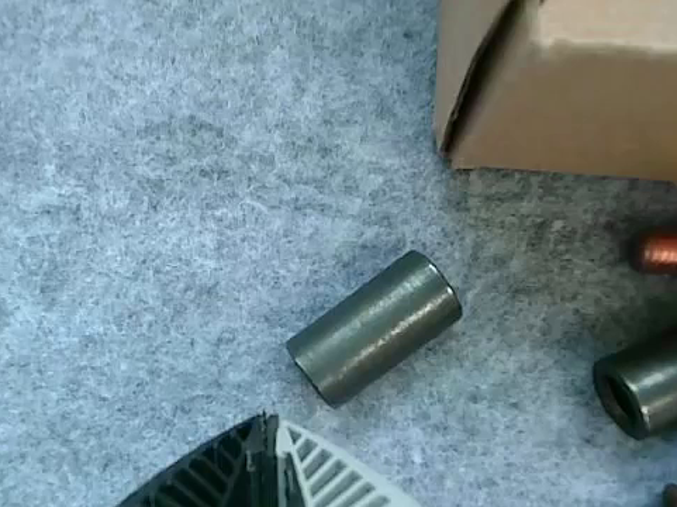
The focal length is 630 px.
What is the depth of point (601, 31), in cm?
7.7
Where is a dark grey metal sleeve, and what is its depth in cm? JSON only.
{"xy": [375, 345], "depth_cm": 12.4}
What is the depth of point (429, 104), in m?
0.141
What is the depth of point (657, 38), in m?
0.077
